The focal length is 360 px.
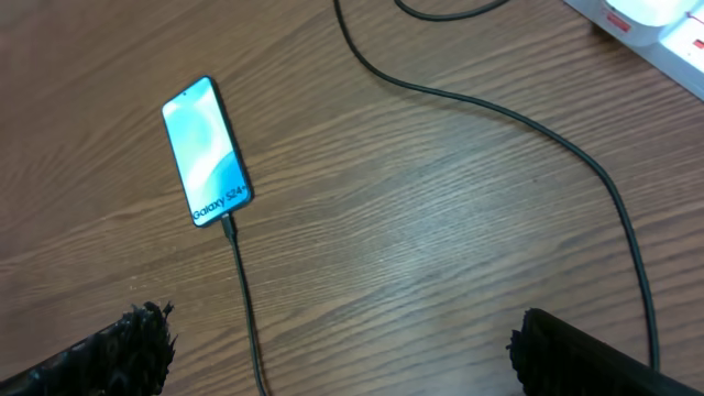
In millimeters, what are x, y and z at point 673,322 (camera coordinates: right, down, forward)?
(221, 86, 241)

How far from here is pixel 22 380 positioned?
5.9 centimetres

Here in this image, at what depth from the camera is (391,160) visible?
12.81 inches

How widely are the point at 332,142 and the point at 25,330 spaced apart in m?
0.460

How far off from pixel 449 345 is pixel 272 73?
31.8 cm

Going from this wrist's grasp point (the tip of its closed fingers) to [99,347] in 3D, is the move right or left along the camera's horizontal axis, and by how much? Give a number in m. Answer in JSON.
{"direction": "left", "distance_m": 0.049}

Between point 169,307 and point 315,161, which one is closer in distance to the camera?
point 315,161

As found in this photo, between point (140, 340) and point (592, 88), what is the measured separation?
0.335 meters

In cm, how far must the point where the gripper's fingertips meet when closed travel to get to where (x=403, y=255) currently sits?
21.9

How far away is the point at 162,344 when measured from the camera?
9.1cm

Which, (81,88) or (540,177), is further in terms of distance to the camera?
(81,88)

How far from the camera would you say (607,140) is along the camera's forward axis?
27.1 cm

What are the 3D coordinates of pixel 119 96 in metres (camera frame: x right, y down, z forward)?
(-0.299, -0.130, 0.461)

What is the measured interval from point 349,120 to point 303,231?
0.116m

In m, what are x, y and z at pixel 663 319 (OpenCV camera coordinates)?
(0.216, 0.085, 0.243)

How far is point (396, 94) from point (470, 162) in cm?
9.4

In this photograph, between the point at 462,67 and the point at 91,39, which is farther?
the point at 91,39

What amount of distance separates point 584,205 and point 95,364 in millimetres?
306

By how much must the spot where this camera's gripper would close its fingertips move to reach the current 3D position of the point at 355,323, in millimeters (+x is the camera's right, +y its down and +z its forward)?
(6, 77, 217)

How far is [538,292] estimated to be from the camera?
0.270 meters

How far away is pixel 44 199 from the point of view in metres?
0.475

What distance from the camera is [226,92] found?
15.83 inches

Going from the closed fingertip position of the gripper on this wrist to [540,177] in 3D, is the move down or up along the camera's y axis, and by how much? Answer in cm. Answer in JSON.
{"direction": "up", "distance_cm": 5.0}

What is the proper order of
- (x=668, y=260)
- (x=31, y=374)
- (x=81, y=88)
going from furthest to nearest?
(x=81, y=88) > (x=668, y=260) > (x=31, y=374)

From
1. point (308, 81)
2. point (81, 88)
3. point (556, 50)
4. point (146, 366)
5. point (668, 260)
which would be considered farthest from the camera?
point (81, 88)

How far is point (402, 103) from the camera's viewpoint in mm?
331

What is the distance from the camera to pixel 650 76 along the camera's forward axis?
26.9 centimetres
